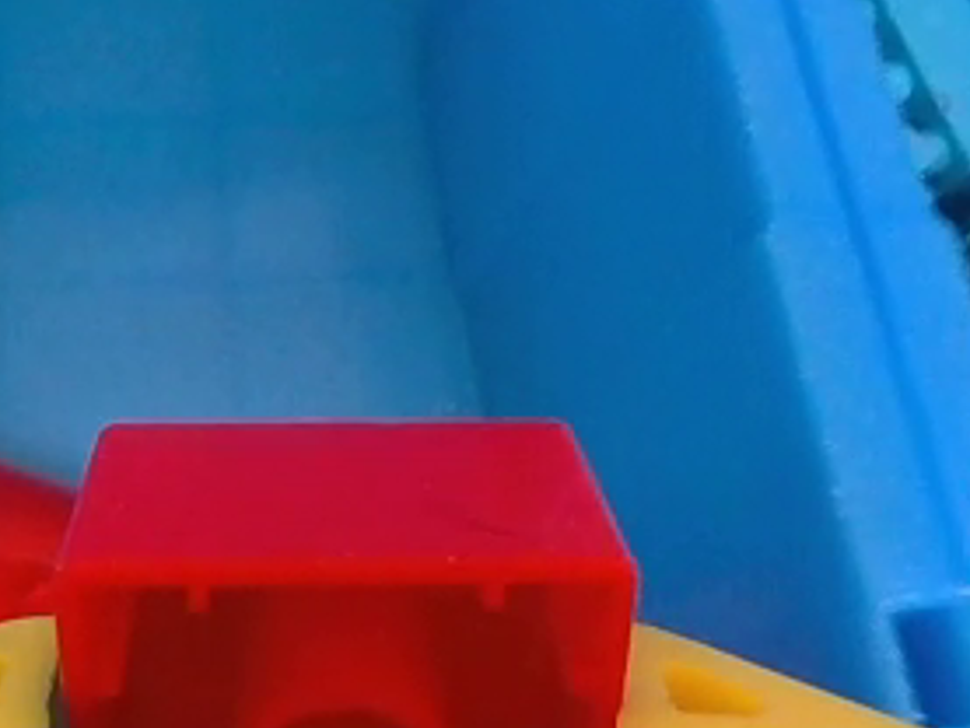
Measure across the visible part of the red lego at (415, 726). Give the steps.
True span ≈ 2.9 cm
Endpoints: (68, 726), (611, 726)
Span in the image = 611 - 68 = 543 px
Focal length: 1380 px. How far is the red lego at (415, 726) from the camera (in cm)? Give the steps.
Depth = focal length × true span / span in the image = 1380 × 2.9 / 543 = 7.4 cm
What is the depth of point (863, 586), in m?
0.13
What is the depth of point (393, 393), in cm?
24.8
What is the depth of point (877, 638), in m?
0.13
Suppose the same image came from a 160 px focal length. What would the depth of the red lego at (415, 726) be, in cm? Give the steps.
Depth = focal length × true span / span in the image = 160 × 2.9 / 543 = 0.9 cm
